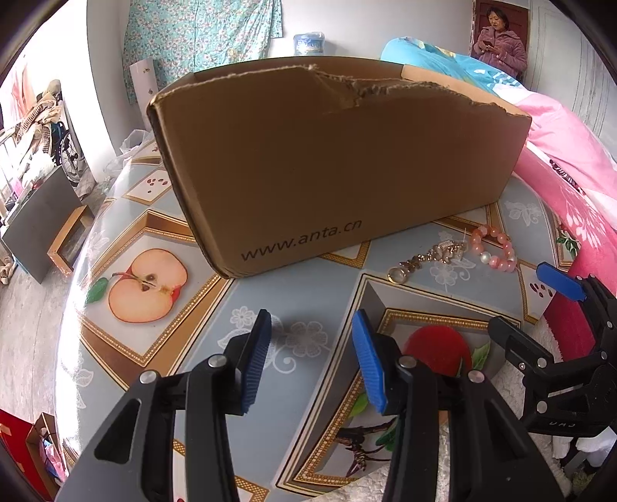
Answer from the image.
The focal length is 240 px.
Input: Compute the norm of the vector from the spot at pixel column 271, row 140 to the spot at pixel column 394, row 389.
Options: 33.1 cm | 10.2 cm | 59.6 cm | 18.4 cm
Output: 10.2 cm
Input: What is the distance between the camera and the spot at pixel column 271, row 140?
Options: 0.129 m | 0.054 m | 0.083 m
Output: 0.083 m
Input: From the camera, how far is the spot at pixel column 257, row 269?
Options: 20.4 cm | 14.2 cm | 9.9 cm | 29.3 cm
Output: 14.2 cm
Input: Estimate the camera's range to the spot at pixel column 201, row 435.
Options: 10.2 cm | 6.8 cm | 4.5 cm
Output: 4.5 cm
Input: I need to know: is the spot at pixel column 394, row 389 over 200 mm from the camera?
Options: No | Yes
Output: No
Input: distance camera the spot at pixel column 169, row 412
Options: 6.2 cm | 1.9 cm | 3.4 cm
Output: 6.2 cm
